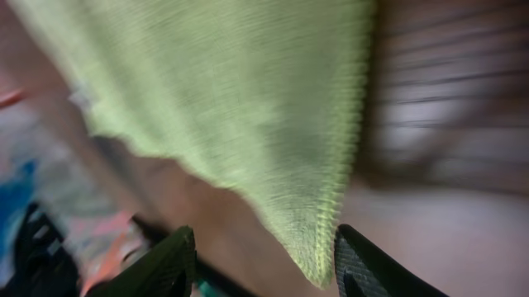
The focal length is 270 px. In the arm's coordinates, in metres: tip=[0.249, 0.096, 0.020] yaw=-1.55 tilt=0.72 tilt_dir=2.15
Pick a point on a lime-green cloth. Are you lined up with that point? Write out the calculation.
Lime-green cloth: at (223, 79)
Where the gripper would land, going straight down: (308, 185)
Gap right in the picture ≈ -0.047 m
Gap up in the picture ≈ 0.032 m
Picture right, in the arm's axes = (cos(yaw), sin(yaw)) = (cos(-1.55), sin(-1.55)) = (0.021, -1.000)
Picture up, in the arm's axes = (-sin(yaw), cos(yaw)) = (1.000, 0.021)
Move = gap right × picture right + gap up × picture up = -0.047 × (0.021, -1.000) + 0.032 × (1.000, 0.021) = (0.031, 0.048) m
New position = tip + move = (0.249, 0.096) + (0.031, 0.048) = (0.280, 0.144) m
Length of the move = √(0.031² + 0.048²) = 0.057 m
Lined up (within 0.02 m)? 0.057 ≥ 0.02, so no
